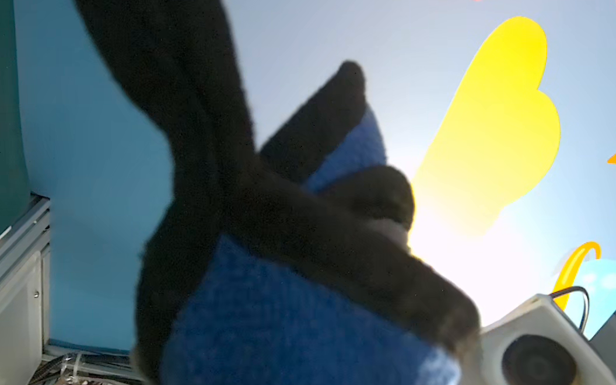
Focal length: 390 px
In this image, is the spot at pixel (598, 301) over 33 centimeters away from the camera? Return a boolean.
True
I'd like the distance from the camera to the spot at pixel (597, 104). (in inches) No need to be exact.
~19 inches.
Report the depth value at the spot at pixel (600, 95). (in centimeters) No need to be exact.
~49 centimeters.
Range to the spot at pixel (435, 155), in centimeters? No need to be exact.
~52 centimeters.
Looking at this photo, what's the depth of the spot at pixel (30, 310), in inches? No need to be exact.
~22 inches.
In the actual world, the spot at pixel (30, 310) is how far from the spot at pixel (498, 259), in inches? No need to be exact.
~27 inches.
